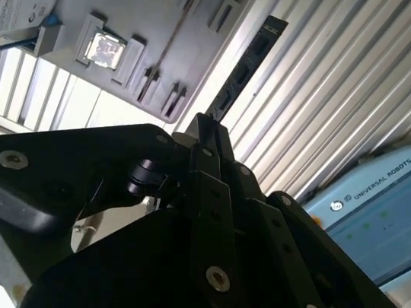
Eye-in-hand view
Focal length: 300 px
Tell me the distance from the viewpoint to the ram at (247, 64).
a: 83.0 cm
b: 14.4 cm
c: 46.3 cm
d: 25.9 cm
b
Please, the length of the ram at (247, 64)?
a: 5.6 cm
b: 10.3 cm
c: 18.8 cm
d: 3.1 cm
a
